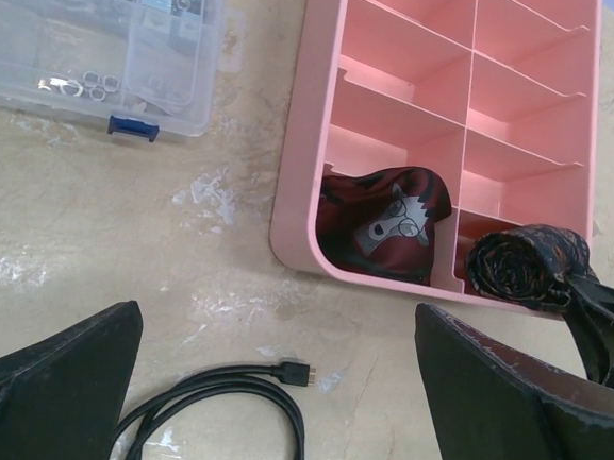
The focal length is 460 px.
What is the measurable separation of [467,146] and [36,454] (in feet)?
1.111

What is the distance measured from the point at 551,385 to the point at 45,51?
0.308 metres

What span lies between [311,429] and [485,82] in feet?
0.991

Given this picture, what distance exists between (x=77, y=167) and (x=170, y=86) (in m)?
0.077

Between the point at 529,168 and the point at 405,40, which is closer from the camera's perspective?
the point at 405,40

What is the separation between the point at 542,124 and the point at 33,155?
0.397 metres

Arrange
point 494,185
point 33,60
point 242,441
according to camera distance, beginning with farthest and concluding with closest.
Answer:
point 494,185 > point 242,441 > point 33,60

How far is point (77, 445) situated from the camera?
0.102 m

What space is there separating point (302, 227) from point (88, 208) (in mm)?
134

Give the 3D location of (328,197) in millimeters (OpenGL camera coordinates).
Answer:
(14, 22, -304)

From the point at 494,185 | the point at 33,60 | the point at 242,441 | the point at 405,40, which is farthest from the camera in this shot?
the point at 494,185

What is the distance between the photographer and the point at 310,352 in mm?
333

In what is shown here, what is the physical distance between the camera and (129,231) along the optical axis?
28.7 cm

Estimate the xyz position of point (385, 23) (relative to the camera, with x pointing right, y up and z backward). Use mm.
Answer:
(55, 145, -324)

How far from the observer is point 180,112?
26.5 centimetres

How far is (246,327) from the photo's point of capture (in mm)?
314

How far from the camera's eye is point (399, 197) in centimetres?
28.0

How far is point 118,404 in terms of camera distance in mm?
128

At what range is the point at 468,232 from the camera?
0.351 metres

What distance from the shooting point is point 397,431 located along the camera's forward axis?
0.359m

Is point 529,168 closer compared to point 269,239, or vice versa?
point 269,239

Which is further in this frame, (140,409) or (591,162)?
(591,162)

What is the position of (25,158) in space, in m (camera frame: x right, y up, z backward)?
(-0.165, 0.042, -0.265)
